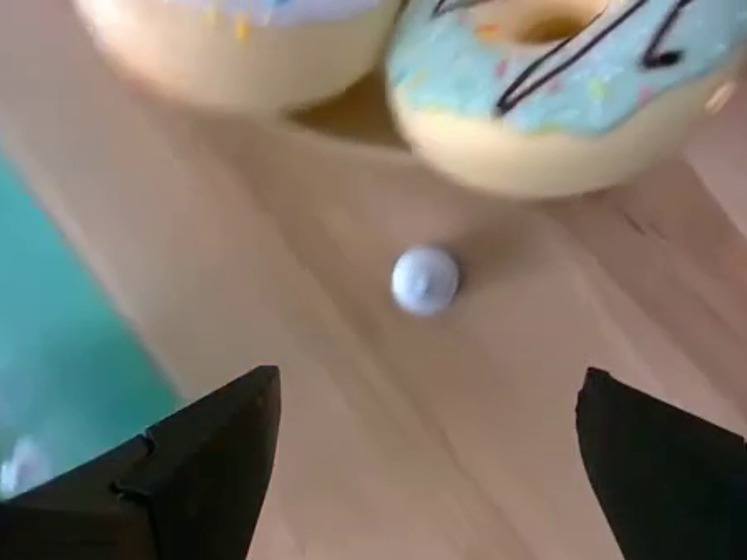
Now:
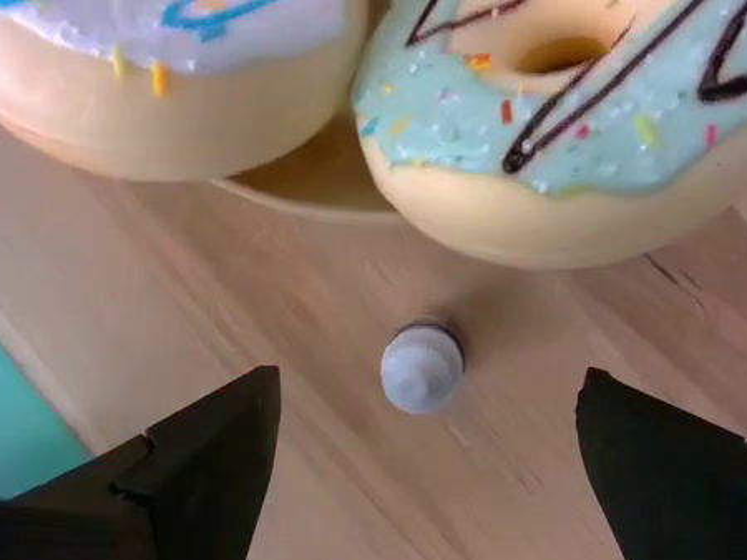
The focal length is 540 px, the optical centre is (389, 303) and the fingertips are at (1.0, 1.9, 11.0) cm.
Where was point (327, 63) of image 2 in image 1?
[368, 28]
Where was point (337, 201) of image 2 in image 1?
[367, 140]
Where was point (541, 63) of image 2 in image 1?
[536, 36]
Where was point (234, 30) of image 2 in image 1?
out of view
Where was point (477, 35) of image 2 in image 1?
[487, 11]
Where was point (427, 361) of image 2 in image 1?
[429, 266]
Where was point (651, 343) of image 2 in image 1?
[618, 282]
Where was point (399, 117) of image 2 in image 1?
[421, 72]
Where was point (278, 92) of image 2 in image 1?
[329, 46]
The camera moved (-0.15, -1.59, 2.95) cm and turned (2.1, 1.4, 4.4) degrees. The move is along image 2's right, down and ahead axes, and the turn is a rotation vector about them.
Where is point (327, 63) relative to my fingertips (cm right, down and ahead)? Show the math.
Same point in image 1: (368, 28)
Lens distortion: small, but the parallax is too slight for a reliable depth
Depth ≈ 9.9 cm
Right of the camera = (x − centre x) × depth / focal length = (327 − 389) × 9.9 / 540 = -1.1 cm
Down from the camera = (y − centre y) × depth / focal length = (63 − 303) × 9.9 / 540 = -4.4 cm
From the fingertips = (right, down, depth) − fingertips = (-1.1, -4.4, 9.9) − (1.0, 1.9, 11.0) = (-2.1, -6.3, -1.1) cm
Would the fingertips close on that exact spot? no
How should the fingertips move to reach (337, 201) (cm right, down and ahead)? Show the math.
Same point in image 1: (367, 140)
Lens distortion: small
Corrected for the turn = (367, 140) rotated by (-2.1, -1.4, -4.4) degrees = (342, 164)
Disparity in y = 164 − 201 = -37 px
Pixels from centre = 164 − 303 = -139 px
Depth = (focal length × move down − pixels from centre × move ahead) / disparity = (540 × (-1.59) − (-139) × 2.95) / (-37) = (-858.6 − (-410.05)) / (-37) = -448.55 / (-37) = 12.1 cm
Right of the camera = (x − centre x) × depth / focal length = (337 − 389) × 12.1 / 540 = -1.2 cm
Down from the camera = (y − centre y) × depth / focal length = (201 − 303) × 12.1 / 540 = -2.3 cm
From the fingertips = (right, down, depth) − fingertips = (-1.2, -2.3, 12.1) − (1.0, 1.9, 11.0) = (-2.2, -4.2, 1.1) cm
Would the fingertips close on that exact spot? no
